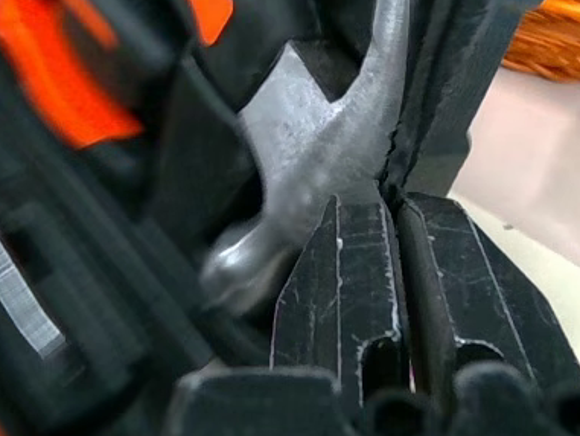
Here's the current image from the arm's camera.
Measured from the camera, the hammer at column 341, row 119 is 0.107 metres away.
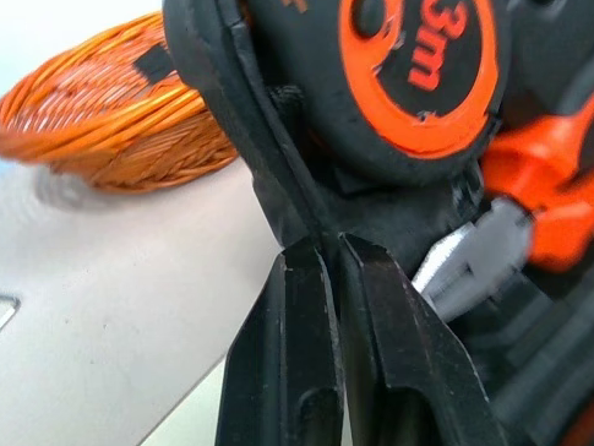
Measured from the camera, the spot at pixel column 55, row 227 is 0.307 metres away.
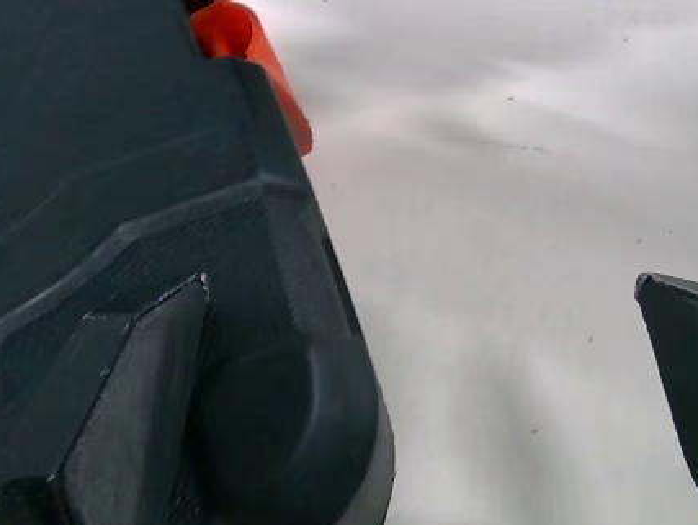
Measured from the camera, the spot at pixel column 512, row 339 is 0.154 metres away.
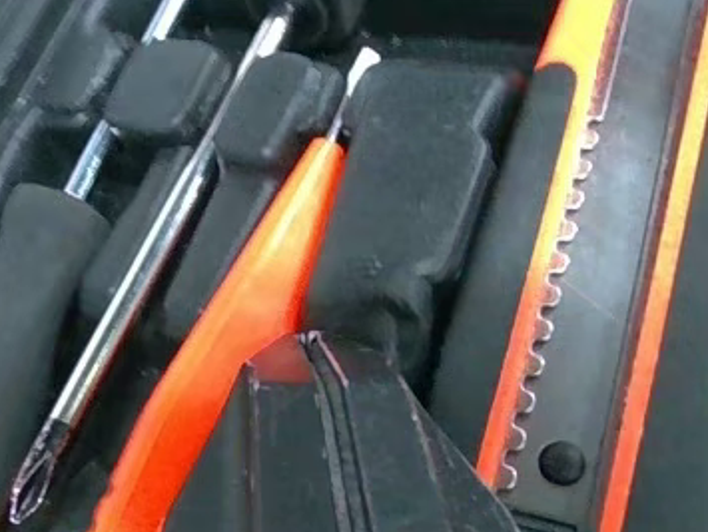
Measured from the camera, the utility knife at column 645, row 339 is 0.094 metres away.
